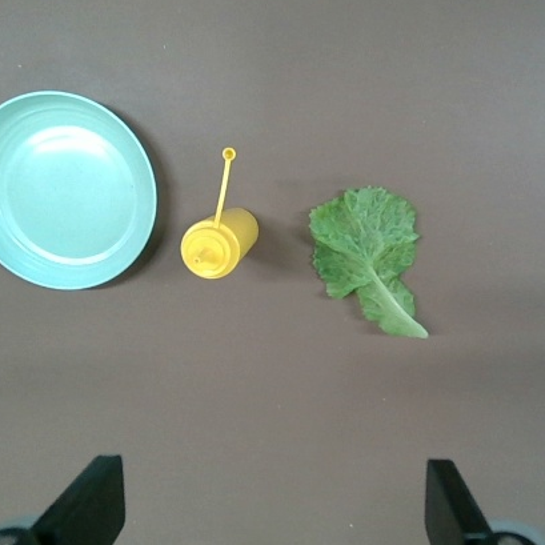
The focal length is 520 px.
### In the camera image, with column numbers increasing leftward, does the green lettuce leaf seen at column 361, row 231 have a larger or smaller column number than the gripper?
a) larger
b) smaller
b

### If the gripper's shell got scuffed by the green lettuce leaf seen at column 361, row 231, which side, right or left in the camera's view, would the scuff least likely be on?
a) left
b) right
a

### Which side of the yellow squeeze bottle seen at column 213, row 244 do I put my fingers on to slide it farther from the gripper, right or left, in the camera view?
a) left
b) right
b

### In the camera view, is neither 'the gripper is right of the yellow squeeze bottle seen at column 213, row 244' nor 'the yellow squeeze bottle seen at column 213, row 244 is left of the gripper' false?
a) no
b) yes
b

